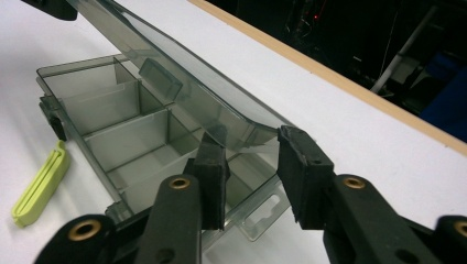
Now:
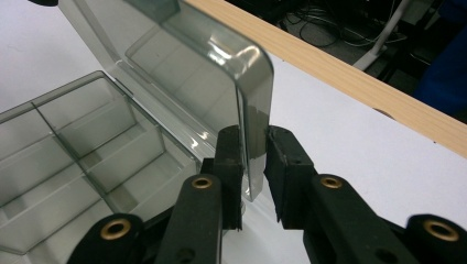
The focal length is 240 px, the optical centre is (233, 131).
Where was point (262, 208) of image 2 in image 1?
hidden
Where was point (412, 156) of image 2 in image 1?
[428, 154]
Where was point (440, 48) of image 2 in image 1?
[427, 101]
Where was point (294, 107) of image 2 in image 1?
[323, 106]
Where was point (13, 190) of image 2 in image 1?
[86, 127]
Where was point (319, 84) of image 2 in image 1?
[343, 93]
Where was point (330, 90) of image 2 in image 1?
[352, 99]
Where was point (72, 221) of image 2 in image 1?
[135, 160]
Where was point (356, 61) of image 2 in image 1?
hidden
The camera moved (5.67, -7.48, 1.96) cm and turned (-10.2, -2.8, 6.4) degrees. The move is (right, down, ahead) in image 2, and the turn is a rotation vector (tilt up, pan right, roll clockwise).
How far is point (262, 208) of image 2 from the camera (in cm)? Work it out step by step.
Match in image 1: hidden, so can't triangulate
Depth ≈ 20.7 cm
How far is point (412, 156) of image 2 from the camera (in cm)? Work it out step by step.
Match in image 1: (428, 154)
Lens distortion: small
Corrected for the turn = (428, 154) rotated by (10.2, 2.8, -6.4) degrees = (449, 88)
Disparity in y = 88 - 156 = -68 px
Pixels from centre = 88 - 131 = -43 px
Depth = (focal length · move down - pixels from centre · move ahead) / disparity = (240 · (-7.48) - (-43) · 1.96) / (-68) = (-1795.2 - (-84.28)) / (-68) = -1710.92 / (-68) = 25.2 cm
